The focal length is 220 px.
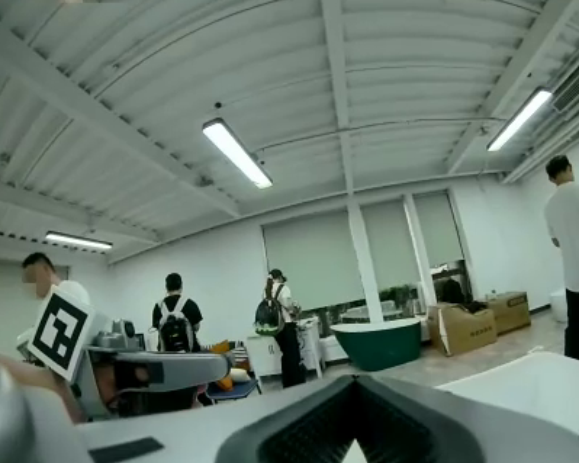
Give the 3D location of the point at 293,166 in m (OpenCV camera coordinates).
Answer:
(0.037, -0.852, 2.917)

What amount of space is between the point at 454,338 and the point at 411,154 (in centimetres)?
260.4

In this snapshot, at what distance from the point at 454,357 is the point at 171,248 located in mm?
4930

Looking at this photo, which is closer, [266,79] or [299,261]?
[266,79]

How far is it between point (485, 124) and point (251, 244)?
3.722 metres

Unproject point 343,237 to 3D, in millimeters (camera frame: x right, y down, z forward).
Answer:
(854, 86, 3479)

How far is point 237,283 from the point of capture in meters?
3.695

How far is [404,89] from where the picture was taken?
5.702ft

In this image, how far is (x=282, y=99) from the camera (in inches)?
74.88

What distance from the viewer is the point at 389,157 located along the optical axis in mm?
2815

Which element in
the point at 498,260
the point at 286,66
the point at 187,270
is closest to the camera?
the point at 286,66

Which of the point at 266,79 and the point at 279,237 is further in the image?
the point at 279,237

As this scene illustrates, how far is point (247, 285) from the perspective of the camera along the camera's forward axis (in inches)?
143.35

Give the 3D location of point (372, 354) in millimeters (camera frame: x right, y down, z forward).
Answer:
(947, 1518, 2279)

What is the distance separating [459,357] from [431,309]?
74.1cm

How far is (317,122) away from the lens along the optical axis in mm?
2203

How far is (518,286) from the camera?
2154mm

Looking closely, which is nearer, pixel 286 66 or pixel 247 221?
pixel 286 66

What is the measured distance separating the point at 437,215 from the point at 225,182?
3287 millimetres

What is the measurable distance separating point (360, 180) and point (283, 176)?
1.156 m

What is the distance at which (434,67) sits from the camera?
1443 mm

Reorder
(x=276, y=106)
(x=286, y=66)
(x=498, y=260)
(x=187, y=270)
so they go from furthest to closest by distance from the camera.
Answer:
(x=187, y=270), (x=498, y=260), (x=276, y=106), (x=286, y=66)

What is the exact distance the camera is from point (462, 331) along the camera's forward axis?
1.892 metres
